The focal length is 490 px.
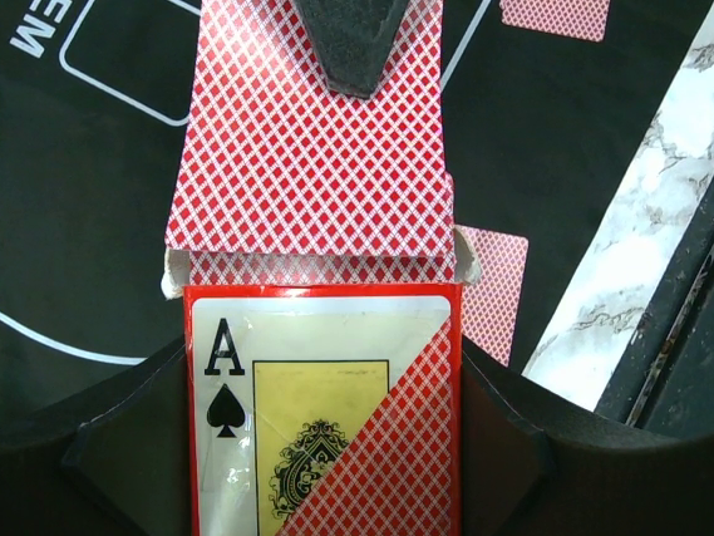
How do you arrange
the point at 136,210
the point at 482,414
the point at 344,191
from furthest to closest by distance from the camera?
the point at 136,210 > the point at 344,191 > the point at 482,414

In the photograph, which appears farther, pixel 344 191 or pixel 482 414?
pixel 344 191

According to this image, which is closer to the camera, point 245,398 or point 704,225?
point 245,398

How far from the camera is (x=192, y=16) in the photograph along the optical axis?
0.991 ft

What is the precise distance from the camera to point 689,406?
28.9cm

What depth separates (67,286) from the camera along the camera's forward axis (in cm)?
29.2

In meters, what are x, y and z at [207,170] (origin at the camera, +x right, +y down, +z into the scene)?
(-0.035, -0.023, 0.116)

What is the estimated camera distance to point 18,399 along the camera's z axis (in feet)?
0.942

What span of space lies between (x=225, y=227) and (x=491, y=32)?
0.844ft

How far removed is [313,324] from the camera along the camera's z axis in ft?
0.365

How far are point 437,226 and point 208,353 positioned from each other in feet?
0.196

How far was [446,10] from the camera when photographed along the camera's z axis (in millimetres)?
302

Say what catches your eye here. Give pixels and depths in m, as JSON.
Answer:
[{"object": "red-backed playing card", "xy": [314, 157], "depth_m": 0.116}, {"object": "red-orange card box", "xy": [320, 407], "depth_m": 0.112}]

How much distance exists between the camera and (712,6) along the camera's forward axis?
0.303 meters

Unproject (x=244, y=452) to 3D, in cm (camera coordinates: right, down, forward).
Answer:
(-2.6, 4.3, 11.2)

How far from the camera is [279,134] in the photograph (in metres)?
0.117

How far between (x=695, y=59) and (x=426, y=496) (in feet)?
1.060

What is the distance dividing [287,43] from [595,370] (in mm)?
258
